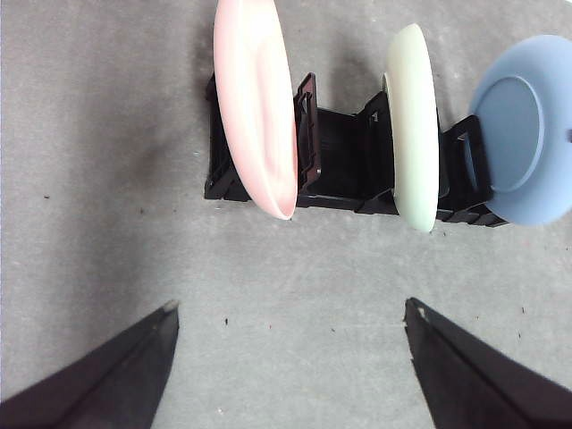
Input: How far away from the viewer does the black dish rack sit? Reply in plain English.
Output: The estimated depth of the black dish rack from the camera is 464 millimetres.
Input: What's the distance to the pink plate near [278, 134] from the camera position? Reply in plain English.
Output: The distance between the lens and the pink plate near [278, 134] is 368 millimetres.
